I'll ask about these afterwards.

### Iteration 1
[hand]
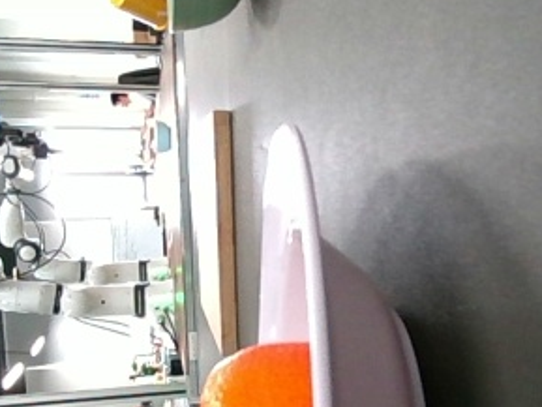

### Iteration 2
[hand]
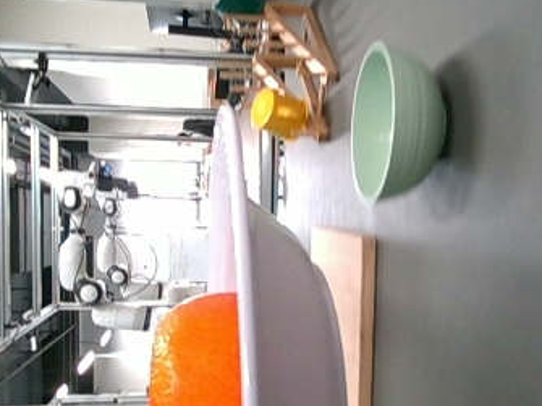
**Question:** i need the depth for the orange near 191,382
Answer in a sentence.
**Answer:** It's about 18.8 cm away.

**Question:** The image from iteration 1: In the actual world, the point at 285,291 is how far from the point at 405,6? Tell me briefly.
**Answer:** Close to 11.0 cm.

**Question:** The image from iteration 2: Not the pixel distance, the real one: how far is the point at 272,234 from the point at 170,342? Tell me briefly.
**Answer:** 5.0 cm or so.

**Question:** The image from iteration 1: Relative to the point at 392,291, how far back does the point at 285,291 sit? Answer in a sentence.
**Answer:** Depth difference is 3.9 cm.

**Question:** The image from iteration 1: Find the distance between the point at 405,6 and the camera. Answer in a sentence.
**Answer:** I'd estimate 22.0 cm.

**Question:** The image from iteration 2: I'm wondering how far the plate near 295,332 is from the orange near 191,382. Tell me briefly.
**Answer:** About 4.0 cm, straight-line.

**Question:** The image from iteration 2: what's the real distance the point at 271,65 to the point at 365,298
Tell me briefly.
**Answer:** Roughly 58.4 cm in a straight line.

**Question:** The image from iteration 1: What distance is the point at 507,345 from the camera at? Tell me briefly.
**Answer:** Close to 15.4 cm.

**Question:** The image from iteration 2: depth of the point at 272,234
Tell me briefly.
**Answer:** Roughly 18.5 cm.

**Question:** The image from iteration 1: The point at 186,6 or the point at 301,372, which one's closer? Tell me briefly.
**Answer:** the point at 301,372

